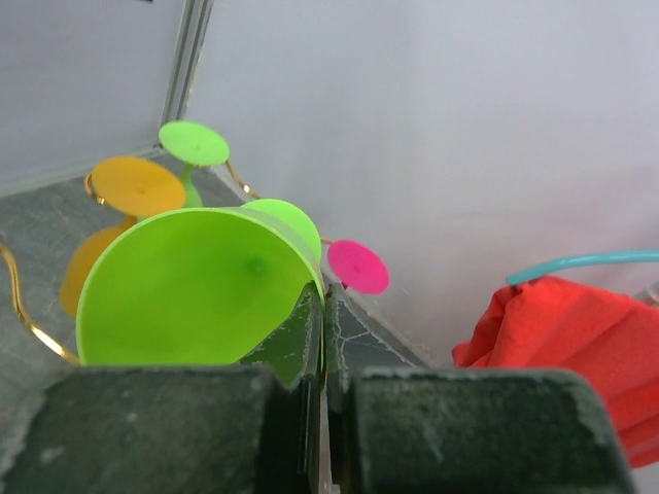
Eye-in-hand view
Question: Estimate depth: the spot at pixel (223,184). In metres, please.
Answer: Approximately 0.825 meters

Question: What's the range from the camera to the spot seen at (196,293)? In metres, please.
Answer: Approximately 0.170 meters

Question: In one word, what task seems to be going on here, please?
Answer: Grasping

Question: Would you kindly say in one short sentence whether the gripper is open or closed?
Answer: The gripper is closed, with its fingertips together on the rim of a green object.

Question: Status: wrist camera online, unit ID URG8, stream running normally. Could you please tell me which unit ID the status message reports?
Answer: Unit ID URG8

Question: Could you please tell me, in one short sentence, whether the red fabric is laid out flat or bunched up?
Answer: The red fabric is bunched up.

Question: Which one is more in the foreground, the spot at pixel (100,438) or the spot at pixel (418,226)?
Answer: The spot at pixel (100,438)

